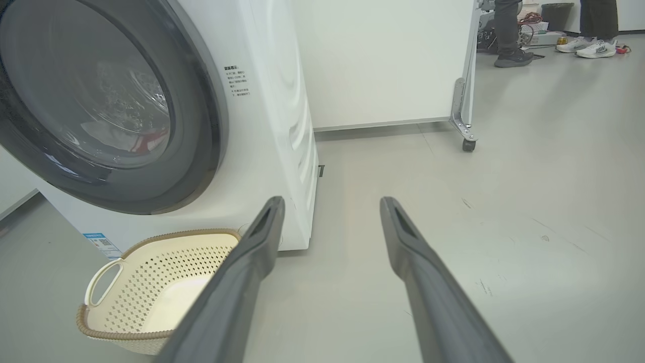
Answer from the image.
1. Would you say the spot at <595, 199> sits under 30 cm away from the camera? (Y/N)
N
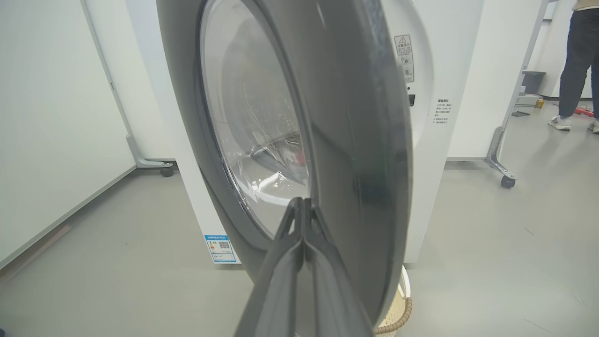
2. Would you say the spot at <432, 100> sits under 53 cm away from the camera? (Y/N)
Y
